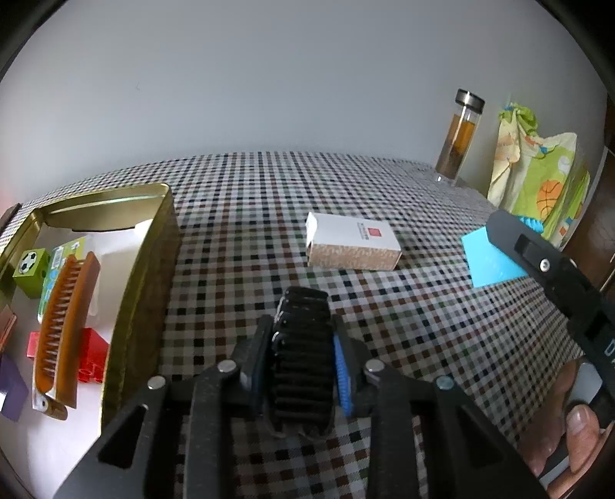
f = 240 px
Q1. What's the distance to the black comb at (304, 346) from the camera position?
A1. 100 millimeters.

Q2. I want to know how far the spot at pixel (446, 299) is from the camera.
A2. 181 millimeters.

Q3. The spot at pixel (358, 239) or the gold tin at (154, 269), which one's closer?
A3. The gold tin at (154, 269).

Q4. Say which is nearer to the lens: the worktop at (423, 307) or the spot at pixel (267, 340).
A4. The spot at pixel (267, 340).

Q5. What's the distance to the spot at pixel (282, 403) from the camera position?
A5. 85 millimeters.

Q6. I need to know: is the spot at pixel (215, 187) nearer the camera than the spot at pixel (114, 196) is? Write 1 for yes and 0 for no.
A6. 0

